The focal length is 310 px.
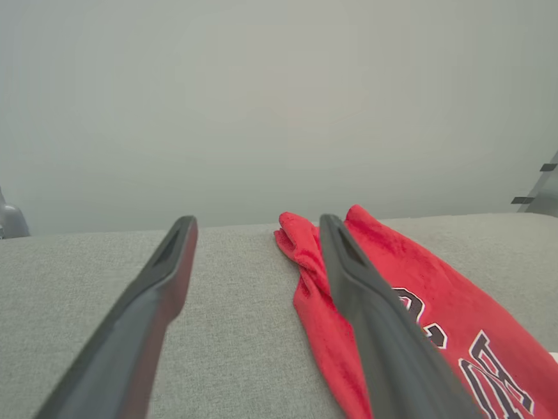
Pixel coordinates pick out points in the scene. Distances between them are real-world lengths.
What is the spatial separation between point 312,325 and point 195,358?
105 millimetres

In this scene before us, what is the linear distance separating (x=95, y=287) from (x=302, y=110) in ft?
1.43

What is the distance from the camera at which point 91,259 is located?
0.33 m

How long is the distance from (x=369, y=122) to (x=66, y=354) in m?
0.58

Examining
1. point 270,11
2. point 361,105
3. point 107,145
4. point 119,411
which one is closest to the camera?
point 119,411

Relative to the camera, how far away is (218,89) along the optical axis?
514 millimetres

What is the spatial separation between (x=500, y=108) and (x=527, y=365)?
1.783 feet

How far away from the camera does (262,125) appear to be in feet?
1.86

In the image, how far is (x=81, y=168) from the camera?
0.55m

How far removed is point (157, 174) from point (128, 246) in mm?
255

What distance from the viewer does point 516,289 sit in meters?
0.40

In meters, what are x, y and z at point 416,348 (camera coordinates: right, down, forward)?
(0.027, 0.027, 0.064)

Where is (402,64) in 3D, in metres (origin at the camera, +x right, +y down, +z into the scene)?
(0.212, -0.251, 0.556)

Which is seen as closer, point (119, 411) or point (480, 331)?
point (119, 411)

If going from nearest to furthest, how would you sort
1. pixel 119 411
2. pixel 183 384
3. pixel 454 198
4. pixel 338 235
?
pixel 119 411, pixel 338 235, pixel 183 384, pixel 454 198

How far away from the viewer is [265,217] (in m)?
0.69

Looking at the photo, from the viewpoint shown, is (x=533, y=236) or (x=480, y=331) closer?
(x=480, y=331)

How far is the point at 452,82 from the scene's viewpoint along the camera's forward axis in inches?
23.42

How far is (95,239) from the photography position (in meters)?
0.38

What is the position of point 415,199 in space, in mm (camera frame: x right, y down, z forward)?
(309, -23, 749)

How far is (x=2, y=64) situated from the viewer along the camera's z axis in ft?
1.38

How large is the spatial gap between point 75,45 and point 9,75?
12.1cm

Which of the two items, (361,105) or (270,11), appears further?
(361,105)
